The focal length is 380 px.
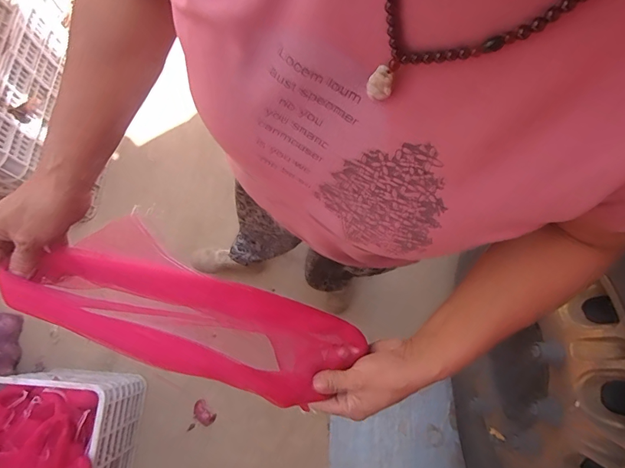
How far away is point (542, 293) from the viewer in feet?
1.19

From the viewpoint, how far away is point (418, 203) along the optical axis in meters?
0.25

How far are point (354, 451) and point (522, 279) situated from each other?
1.09 m

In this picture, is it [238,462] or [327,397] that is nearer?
[327,397]

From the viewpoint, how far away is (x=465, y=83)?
182 millimetres

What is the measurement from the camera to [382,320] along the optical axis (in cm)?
137.5

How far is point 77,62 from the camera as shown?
0.35 meters

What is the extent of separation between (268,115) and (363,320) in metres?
1.20

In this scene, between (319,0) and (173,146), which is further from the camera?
(173,146)

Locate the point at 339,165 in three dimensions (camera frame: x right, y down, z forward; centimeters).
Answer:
(1.8, -4.6, 25.6)

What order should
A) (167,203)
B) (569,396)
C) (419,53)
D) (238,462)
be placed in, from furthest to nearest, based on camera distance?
(167,203), (238,462), (569,396), (419,53)

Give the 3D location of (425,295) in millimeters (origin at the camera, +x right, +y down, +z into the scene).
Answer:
(418, 224, 1396)

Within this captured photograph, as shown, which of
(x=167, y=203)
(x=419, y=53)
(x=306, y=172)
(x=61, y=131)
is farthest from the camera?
(x=167, y=203)

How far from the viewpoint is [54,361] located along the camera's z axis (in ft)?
4.15

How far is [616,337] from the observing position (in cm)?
61.4

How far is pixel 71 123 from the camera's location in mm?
359

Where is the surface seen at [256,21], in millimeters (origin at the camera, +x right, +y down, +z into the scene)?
(-31, -116, 208)

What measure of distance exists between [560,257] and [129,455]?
1.31m

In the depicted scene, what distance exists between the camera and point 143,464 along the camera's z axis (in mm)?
1197

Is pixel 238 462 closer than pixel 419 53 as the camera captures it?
No

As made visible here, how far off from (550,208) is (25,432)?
1.22 m

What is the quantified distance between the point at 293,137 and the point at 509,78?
0.13 meters

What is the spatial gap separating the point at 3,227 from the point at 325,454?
116.8 centimetres
